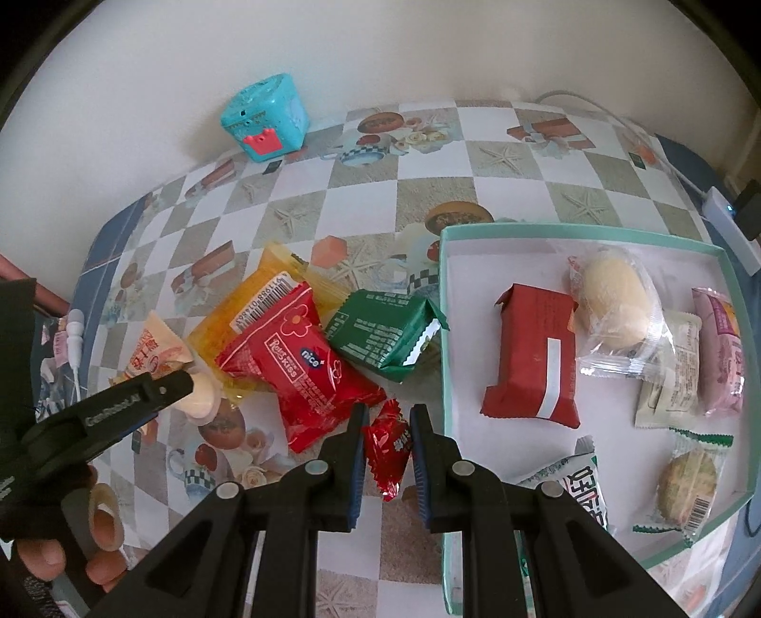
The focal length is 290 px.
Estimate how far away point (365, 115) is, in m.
0.277
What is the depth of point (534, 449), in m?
0.146
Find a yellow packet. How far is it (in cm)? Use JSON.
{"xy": [281, 271], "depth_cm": 17.2}
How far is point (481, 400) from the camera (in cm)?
16.2
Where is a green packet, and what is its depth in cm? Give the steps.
Position in the image: (381, 331)
Edges: (357, 364), (411, 296)
Apparent size = sqrt((411 - 357)**2 + (364 - 296)**2) = 87 px
Actual size ~ 4.1 cm
Distance from the camera = focal length * actual size / apparent size = 290 * 4.1 / 87 = 13.7 cm
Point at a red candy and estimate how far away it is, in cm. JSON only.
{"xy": [284, 348], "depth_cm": 14.8}
